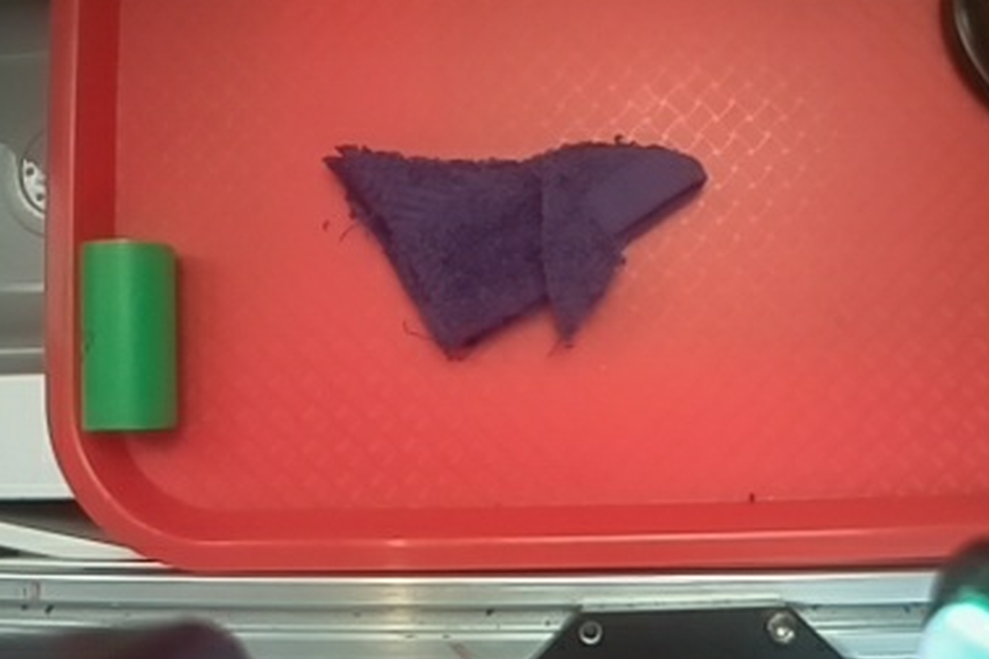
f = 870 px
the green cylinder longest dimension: 0.06 m.
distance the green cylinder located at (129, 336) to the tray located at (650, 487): 0.17 m.
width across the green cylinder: 0.03 m.
